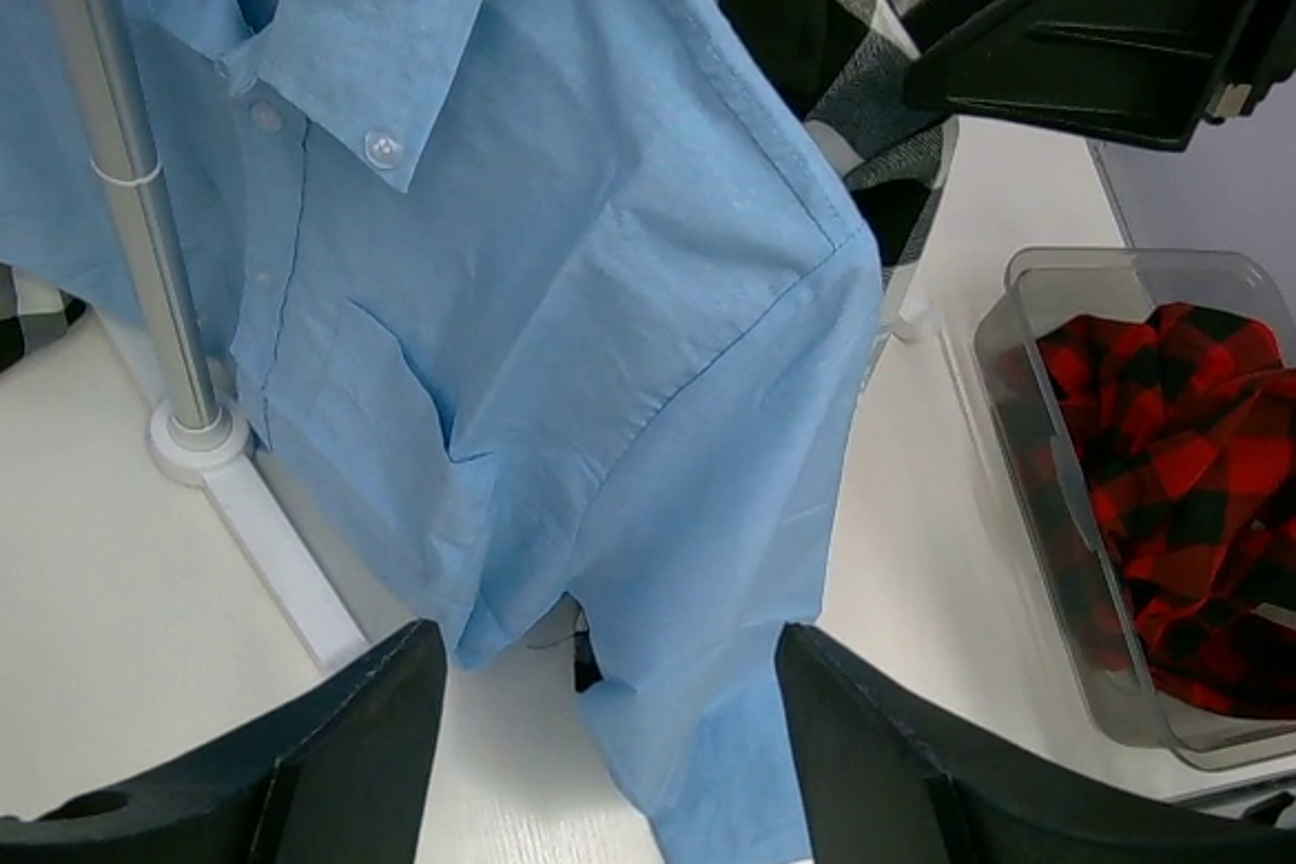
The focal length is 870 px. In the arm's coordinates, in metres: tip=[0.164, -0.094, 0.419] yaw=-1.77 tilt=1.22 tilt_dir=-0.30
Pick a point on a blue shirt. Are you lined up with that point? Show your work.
Blue shirt: at (537, 278)
Spot straight below the gripper: (426, 788)
Error right in the image ≈ -0.002 m
Error up in the image ≈ 0.140 m
Image right, in the arm's axes = (cos(yaw), sin(yaw)) = (cos(-1.77), sin(-1.77)) = (-0.198, -0.980)
Image up, in the arm's axes = (-sin(yaw), cos(yaw)) = (0.980, -0.198)
Move = error right · image right + error up · image up = -0.002 · (-0.198, -0.980) + 0.140 · (0.980, -0.198) = (0.138, -0.026) m
Goal = tip + move = (0.164, -0.094) + (0.138, -0.026) = (0.302, -0.120) m
Distance to move = √(0.138² + (-0.026)²) = 0.140 m
Lined up (within 0.02 m)? 0.140 ≥ 0.02, so no
